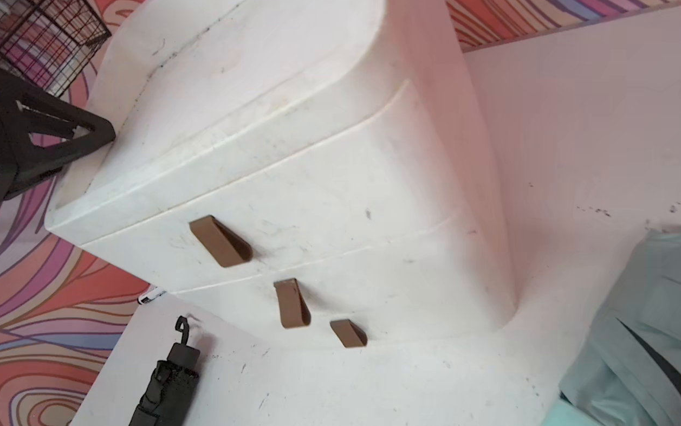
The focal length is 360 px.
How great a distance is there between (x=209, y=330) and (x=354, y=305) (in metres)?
0.30

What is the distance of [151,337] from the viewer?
57.4 centimetres

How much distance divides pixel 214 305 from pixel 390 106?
24.2 cm

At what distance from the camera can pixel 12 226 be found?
1.909ft

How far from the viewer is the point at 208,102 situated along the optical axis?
24.5 cm

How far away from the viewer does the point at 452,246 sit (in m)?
0.21

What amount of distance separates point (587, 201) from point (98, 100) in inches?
16.82

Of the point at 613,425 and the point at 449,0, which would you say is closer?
the point at 613,425

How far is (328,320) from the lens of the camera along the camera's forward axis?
0.32 meters

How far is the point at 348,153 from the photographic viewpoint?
16.3 centimetres

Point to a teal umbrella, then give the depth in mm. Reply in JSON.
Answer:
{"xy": [663, 327], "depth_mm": 212}

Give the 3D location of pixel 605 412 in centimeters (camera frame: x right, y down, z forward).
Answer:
(16.5, 11.5, 21.2)

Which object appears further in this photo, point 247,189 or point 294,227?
point 294,227

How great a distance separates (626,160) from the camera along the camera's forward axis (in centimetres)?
31.9

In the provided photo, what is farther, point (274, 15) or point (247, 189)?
point (274, 15)

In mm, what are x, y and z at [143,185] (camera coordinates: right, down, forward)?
(-107, -13, 203)

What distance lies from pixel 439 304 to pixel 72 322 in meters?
0.67

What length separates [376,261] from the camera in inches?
8.97
